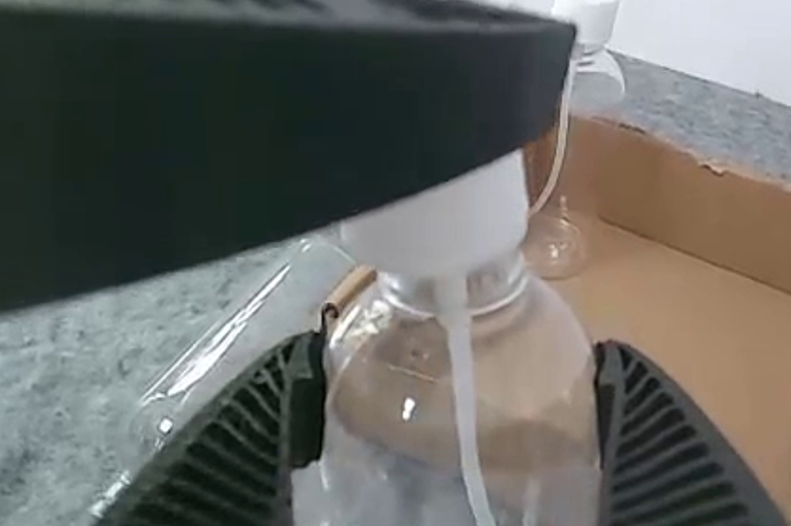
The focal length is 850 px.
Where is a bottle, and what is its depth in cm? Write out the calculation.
Location: (460, 466)
Edge pixels: (328, 393), (595, 393)
Span in pixels = 595 - 328 = 267 px
Real span ~ 3.8 cm
Depth = focal length * real span / span in pixels = 850 * 3.8 / 267 = 12.1 cm
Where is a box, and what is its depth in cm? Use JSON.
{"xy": [740, 277], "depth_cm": 37.2}
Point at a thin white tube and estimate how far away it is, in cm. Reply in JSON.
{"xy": [451, 290], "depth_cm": 11.2}
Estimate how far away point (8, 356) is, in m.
0.31
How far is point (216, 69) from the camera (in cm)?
6.0
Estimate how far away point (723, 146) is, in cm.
45.9
